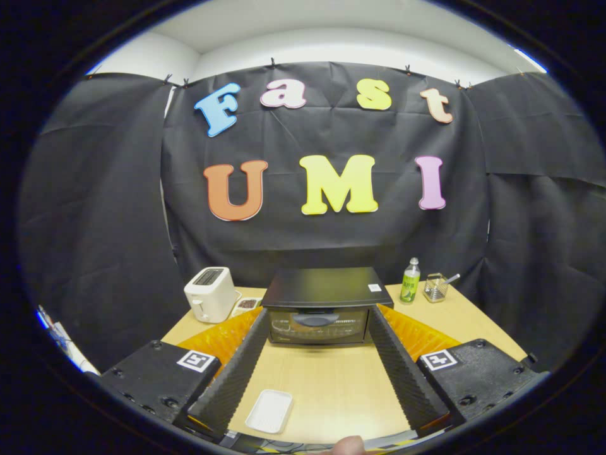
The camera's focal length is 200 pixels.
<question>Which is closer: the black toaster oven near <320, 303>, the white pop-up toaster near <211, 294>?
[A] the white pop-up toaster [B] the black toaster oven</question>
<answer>B</answer>
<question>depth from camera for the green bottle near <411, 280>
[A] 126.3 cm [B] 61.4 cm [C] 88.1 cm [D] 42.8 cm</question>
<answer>B</answer>
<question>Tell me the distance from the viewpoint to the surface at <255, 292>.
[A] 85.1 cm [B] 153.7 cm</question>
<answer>A</answer>
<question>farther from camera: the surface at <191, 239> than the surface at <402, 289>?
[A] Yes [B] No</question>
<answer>A</answer>
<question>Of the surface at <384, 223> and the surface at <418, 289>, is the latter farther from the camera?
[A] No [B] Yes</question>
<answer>A</answer>
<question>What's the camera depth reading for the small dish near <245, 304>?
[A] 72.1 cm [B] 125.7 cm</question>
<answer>A</answer>
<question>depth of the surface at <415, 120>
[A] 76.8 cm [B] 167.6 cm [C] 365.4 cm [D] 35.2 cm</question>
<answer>A</answer>
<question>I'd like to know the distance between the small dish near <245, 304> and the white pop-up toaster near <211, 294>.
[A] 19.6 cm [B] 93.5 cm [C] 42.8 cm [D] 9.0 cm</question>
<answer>A</answer>
